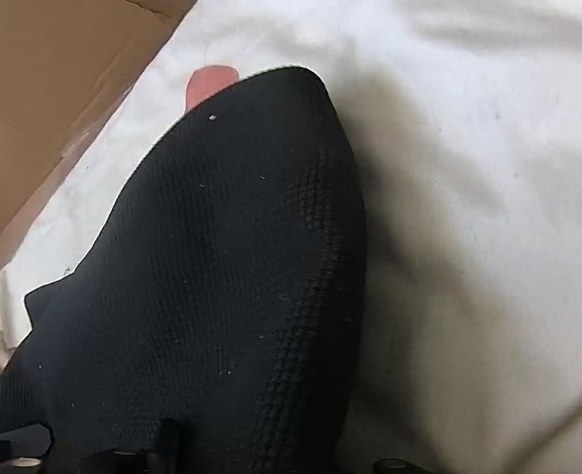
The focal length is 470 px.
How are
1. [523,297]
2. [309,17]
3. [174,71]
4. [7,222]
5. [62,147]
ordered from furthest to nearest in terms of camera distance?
1. [7,222]
2. [62,147]
3. [174,71]
4. [309,17]
5. [523,297]

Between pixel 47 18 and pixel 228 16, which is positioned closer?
pixel 228 16

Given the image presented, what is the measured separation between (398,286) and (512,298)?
3.4 cm

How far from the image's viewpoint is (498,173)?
11.4cm

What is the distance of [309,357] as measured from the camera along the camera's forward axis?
0.090 m

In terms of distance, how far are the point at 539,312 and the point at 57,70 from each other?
1.174ft

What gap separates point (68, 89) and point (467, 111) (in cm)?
33.0

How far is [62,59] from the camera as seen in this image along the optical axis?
31.2 cm

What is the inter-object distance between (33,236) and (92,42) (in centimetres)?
17.7

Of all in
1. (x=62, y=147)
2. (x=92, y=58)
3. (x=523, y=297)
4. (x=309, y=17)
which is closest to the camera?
(x=523, y=297)

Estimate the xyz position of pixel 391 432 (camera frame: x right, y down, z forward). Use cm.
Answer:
(2.8, 5.0, 11.4)

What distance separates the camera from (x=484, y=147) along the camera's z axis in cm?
11.8

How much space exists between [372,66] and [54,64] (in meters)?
0.274

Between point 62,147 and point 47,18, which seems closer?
point 47,18

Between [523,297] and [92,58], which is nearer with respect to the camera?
[523,297]

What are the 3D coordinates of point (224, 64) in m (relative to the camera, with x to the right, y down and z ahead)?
(-0.029, -0.085, 0.218)

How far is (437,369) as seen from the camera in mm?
111

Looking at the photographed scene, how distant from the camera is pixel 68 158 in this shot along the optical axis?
0.416 meters

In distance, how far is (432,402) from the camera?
10.9 centimetres

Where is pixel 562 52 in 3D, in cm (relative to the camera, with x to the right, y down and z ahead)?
(7.4, -5.2, 10.4)

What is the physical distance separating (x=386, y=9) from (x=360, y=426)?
13.6cm

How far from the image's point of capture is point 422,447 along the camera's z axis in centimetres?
10.6

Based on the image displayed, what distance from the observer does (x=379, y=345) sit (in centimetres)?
12.5
